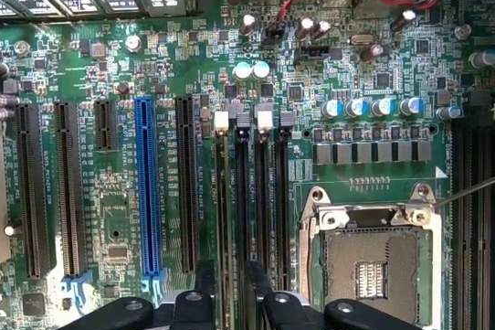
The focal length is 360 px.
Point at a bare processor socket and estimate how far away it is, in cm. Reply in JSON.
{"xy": [371, 267], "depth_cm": 19.2}
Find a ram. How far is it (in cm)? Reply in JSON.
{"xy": [222, 221], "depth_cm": 19.1}
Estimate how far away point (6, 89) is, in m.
0.188
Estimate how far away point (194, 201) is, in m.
0.189
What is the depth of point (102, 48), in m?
0.188
